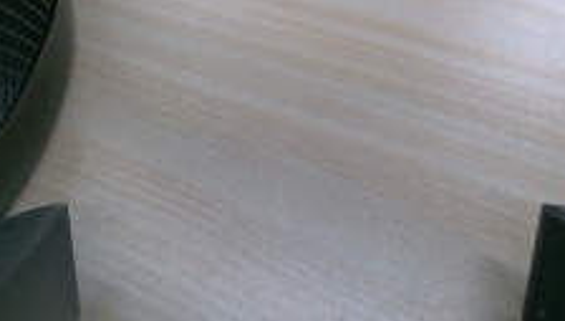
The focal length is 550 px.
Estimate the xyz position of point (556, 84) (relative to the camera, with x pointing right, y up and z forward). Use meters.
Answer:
(0.067, 0.018, 0.139)

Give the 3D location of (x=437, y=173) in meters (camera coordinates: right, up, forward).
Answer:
(0.034, -0.003, 0.124)

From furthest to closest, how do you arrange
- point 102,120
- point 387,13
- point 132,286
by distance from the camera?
point 387,13 → point 102,120 → point 132,286

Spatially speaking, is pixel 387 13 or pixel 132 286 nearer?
pixel 132 286

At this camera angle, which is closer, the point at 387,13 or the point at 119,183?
the point at 119,183

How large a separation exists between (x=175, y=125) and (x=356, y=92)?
0.044 metres

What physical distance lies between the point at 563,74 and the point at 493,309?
0.217 feet

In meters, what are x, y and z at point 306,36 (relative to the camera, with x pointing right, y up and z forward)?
(0.006, 0.031, 0.144)

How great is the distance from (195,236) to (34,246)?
0.140ft

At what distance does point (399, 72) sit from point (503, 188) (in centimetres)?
3.8

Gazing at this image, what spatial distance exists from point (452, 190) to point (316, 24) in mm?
56

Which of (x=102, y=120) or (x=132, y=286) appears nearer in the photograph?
(x=132, y=286)

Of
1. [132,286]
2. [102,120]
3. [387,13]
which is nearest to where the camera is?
[132,286]

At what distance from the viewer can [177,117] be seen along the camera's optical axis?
12.9cm

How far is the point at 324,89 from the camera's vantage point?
0.135 meters

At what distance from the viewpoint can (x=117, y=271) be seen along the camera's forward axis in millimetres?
108

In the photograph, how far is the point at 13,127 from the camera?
0.113 m

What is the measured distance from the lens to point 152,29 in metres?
0.143

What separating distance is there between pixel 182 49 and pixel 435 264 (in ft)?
0.260

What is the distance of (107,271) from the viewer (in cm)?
10.8

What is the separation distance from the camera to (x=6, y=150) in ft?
0.366

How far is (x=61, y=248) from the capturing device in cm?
8.3

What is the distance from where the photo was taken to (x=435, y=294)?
109mm
